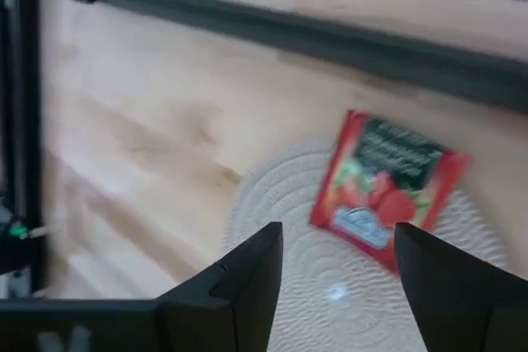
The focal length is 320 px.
Question for the scene: gripper goes 3 cm ahead in its facing direction — is the red sachet at (388, 188) still beyond it? Yes or no?
yes
